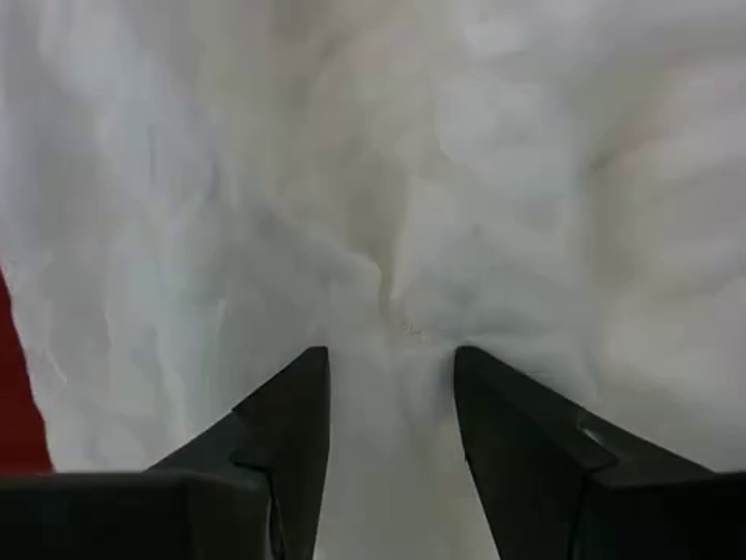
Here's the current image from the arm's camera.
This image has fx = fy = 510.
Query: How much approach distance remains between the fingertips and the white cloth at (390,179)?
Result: ~1.3 cm
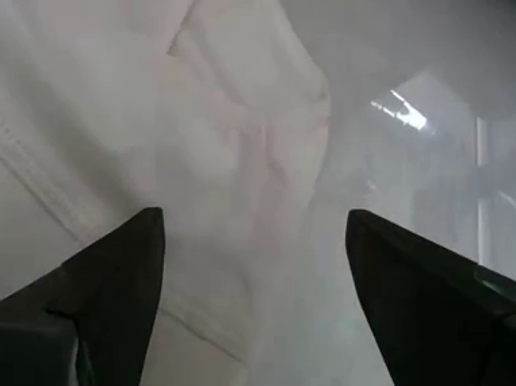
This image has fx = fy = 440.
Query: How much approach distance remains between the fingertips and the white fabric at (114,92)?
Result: ~3.8 cm
